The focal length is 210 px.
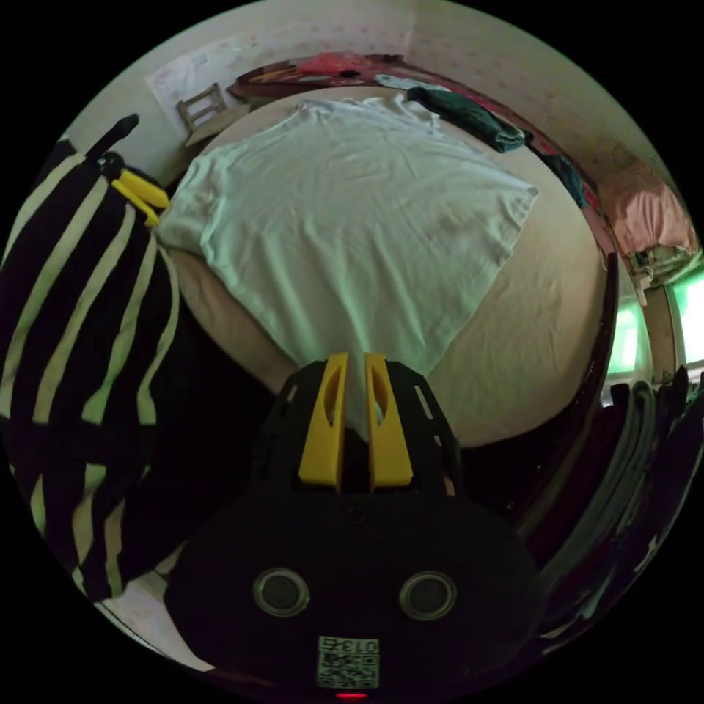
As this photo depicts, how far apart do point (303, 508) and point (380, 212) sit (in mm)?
261

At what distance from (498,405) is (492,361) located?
0.05m

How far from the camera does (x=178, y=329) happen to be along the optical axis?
0.19 metres

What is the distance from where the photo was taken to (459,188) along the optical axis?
21.1cm

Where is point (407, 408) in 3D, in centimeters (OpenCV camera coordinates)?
(2.2, 2.1, 8.2)

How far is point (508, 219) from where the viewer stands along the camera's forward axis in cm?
21.0

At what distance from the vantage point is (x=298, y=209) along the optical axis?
19.8 cm

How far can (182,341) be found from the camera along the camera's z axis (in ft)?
0.60

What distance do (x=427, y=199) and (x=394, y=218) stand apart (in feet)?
0.20

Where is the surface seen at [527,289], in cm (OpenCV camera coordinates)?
(22.3, -8.8, 20.0)

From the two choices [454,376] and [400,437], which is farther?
[454,376]

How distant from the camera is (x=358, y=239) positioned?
195mm

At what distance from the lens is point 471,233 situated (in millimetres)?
202

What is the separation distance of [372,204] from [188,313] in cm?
24.6

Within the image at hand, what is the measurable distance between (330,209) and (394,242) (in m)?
0.08

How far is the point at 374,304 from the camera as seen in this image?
0.19m

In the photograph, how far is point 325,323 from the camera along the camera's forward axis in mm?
186

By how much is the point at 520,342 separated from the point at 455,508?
23.0cm

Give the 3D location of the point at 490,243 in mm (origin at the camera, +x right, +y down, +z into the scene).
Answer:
(174, -145, 202)

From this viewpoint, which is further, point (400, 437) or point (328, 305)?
point (328, 305)
